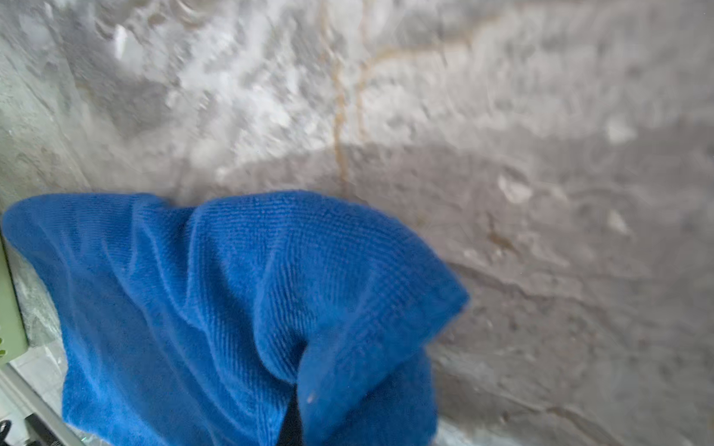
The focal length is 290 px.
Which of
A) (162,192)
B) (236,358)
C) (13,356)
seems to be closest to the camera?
(236,358)

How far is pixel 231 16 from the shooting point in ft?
0.295

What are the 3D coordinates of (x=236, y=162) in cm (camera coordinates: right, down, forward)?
(-4.5, -2.1, 10.2)

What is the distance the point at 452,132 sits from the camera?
2.96 inches

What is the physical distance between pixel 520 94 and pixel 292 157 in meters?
0.062

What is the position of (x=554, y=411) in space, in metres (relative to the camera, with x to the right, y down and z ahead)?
(0.049, 0.045, 0.081)

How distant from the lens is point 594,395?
0.253 feet

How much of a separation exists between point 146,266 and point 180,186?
0.130 ft

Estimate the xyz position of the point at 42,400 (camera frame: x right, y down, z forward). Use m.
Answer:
(-0.397, 0.211, 0.307)

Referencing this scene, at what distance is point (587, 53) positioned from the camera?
64 mm

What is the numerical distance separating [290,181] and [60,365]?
328 mm

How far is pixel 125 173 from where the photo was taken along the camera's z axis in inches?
5.13

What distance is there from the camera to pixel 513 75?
69 mm

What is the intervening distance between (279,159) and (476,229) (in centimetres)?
6.3

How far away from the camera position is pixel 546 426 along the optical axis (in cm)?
8.3

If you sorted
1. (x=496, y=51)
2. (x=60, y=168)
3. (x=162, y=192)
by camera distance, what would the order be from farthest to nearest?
(x=60, y=168)
(x=162, y=192)
(x=496, y=51)

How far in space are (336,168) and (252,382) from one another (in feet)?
0.257

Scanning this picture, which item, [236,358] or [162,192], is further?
[162,192]

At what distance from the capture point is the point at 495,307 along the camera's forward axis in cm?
8.1

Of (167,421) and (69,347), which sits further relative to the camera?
(69,347)

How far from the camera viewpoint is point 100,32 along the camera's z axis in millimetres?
115

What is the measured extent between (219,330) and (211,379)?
3.6 centimetres

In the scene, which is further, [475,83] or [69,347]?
[69,347]
